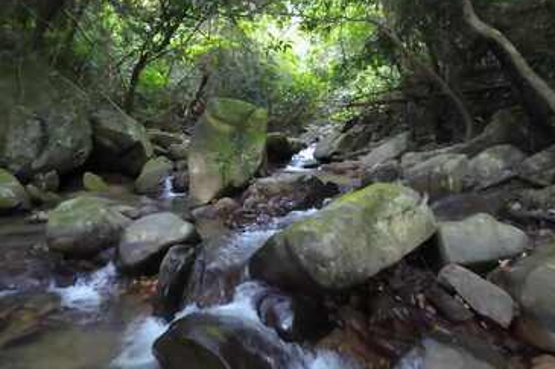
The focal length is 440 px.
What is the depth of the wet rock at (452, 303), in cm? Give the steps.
Edge pixels: (428, 288), (468, 321)
Real span ≈ 29.8 cm
Apparent span = √((468 - 428)² + (321 - 288)²) = 52 px
Depth = focal length × real span / apparent span = 440 × 29.8 / 52 = 252.2 cm
